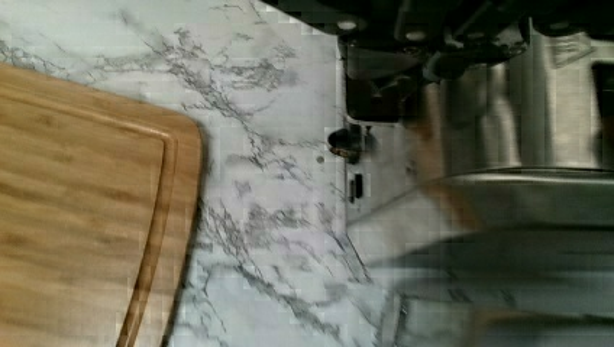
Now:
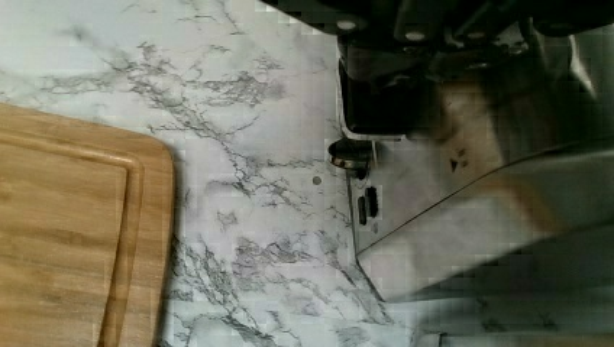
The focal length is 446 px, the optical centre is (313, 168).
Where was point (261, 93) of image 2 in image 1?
[277, 79]
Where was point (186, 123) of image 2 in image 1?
[213, 103]
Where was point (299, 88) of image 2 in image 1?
[311, 77]
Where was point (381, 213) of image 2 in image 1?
[364, 196]
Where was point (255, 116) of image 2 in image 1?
[271, 100]
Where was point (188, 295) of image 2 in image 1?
[209, 247]
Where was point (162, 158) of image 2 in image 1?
[193, 134]
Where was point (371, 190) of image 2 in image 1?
[358, 176]
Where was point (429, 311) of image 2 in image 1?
[404, 275]
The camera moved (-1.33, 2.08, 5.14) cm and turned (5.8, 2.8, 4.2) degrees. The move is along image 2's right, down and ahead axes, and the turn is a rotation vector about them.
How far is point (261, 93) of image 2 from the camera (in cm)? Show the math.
In image 1: (277, 79)
Lens distortion: small
Corrected for the turn = (277, 79) rotated by (-5.8, -2.8, -4.2) degrees = (251, 128)
Parallax in y = 128 - 93 = 35 px
Pixels from centre = 128 - 168 = -40 px
Depth = (focal length · move down - pixels from centre · move ahead) / parallax = (446 · 2.08 - (-40) · 5.14) / 35 = (927.68 - (-205.6)) / 35 = 1133.28 / 35 = 32.4 cm
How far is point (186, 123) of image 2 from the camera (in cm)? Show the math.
In image 1: (213, 103)
Lens distortion: small
Corrected for the turn = (213, 103) rotated by (-5.8, -2.8, -4.2) degrees = (188, 156)
Parallax in y = 156 - 123 = 33 px
Pixels from centre = 156 - 168 = -12 px
Depth = (focal length · move down - pixels from centre · move ahead) / parallax = (446 · 2.08 - (-12) · 5.14) / 33 = (927.68 - (-61.68)) / 33 = 989.36 / 33 = 30.0 cm
